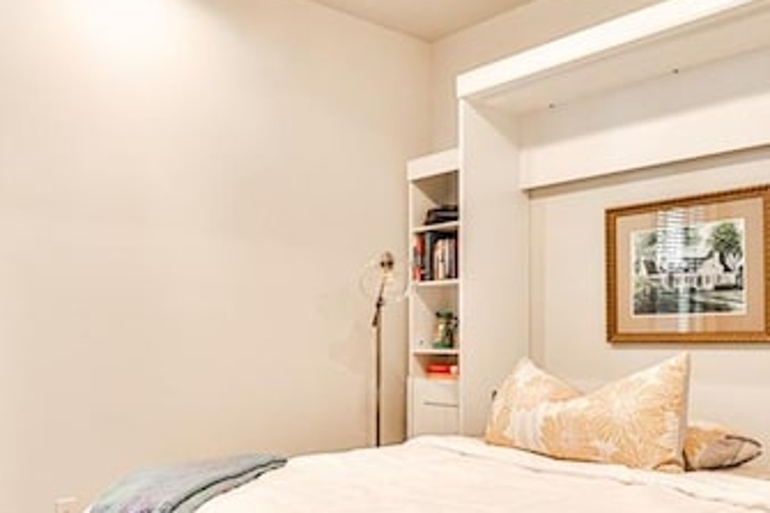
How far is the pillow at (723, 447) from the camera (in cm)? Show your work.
Edges: (683, 447), (763, 447)
Physical size ≈ 28.0 cm
Size in the image = 763 − 683 = 80 px
Focal length ≈ 770 px
Depth = focal length × physical size / size in the image = 770 × 28.0 / 80 = 269.5 cm
